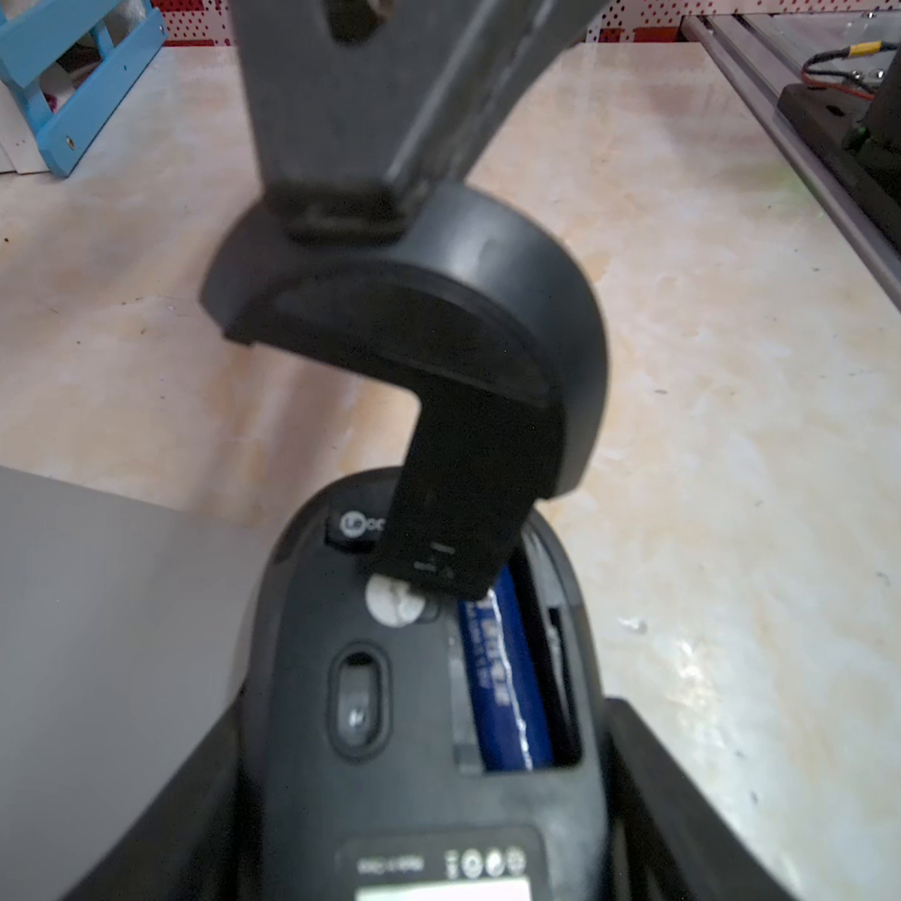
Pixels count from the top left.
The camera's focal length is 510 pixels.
To aim the arm at the blue battery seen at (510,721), jog it 13 mm to the right and 20 mm up.
Measured from the camera, the blue battery is 75 mm away.
